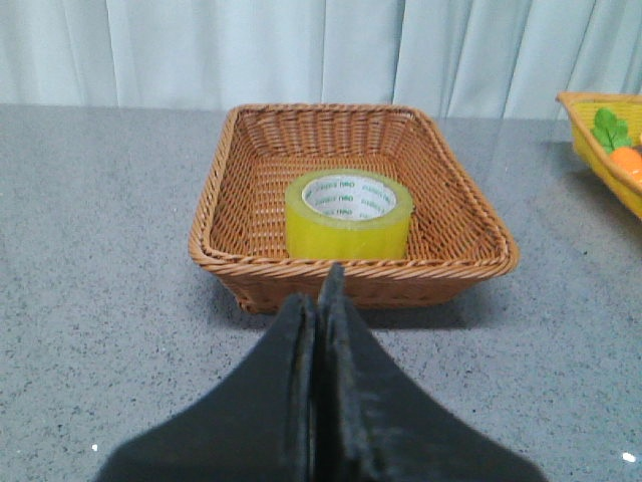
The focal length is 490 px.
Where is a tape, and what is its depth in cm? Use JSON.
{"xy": [342, 231], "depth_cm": 37.7}
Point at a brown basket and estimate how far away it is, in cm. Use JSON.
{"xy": [462, 246], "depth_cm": 41.8}
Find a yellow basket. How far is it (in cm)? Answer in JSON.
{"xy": [580, 104], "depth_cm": 65.5}
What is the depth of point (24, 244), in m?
0.450
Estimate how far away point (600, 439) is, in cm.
30.3
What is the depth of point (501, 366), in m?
0.351
